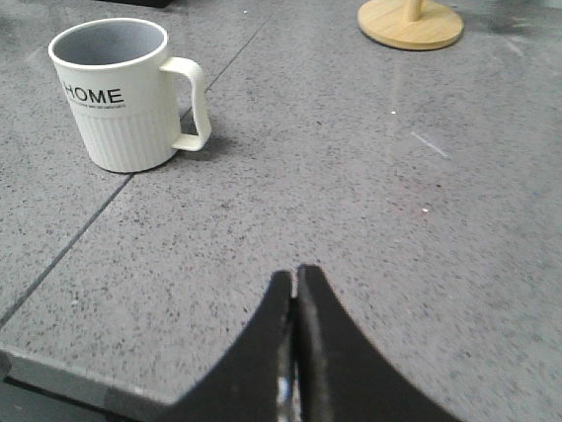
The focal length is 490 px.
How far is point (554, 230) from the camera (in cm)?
35.0
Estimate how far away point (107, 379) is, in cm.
26.3
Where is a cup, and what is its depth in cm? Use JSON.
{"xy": [115, 65], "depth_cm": 32.2}
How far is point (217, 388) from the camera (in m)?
0.07
